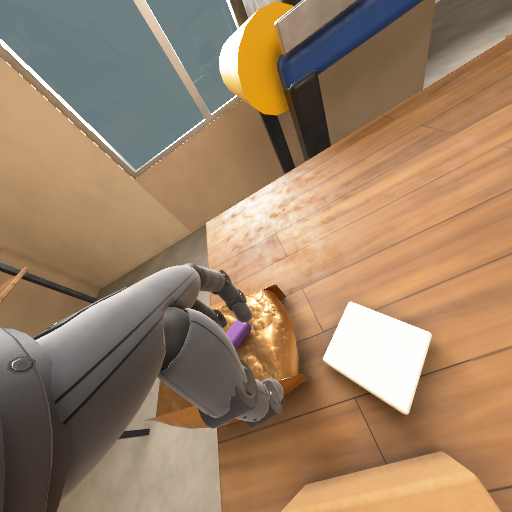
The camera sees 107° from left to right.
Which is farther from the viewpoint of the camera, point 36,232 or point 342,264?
point 36,232

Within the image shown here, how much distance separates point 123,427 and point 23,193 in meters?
2.694

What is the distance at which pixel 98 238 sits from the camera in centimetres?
214.1

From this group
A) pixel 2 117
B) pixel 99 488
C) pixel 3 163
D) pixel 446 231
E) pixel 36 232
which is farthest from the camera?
pixel 36 232

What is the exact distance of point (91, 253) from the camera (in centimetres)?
225.5

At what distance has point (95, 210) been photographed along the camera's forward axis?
192.2cm

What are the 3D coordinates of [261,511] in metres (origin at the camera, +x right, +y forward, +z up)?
(0.007, 0.230, -0.314)

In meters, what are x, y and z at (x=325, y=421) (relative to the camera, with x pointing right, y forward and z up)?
(0.092, 0.249, -0.220)

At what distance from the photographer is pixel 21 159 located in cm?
152.3

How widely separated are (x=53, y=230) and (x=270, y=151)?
2.407 meters

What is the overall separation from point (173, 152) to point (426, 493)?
212.9 cm

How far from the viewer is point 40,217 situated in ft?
6.087

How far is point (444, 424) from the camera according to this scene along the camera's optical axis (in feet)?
0.670

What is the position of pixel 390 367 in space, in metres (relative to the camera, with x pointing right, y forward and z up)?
(0.165, 0.231, -0.137)

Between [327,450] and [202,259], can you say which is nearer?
[327,450]

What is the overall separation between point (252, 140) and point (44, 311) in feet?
9.363

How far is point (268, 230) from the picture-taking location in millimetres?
517

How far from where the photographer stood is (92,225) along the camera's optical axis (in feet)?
6.637

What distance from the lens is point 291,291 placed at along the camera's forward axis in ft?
1.246

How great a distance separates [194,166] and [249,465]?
80.71 inches

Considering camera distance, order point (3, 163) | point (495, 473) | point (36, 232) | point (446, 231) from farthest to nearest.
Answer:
1. point (36, 232)
2. point (3, 163)
3. point (446, 231)
4. point (495, 473)

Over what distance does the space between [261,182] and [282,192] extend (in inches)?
64.43
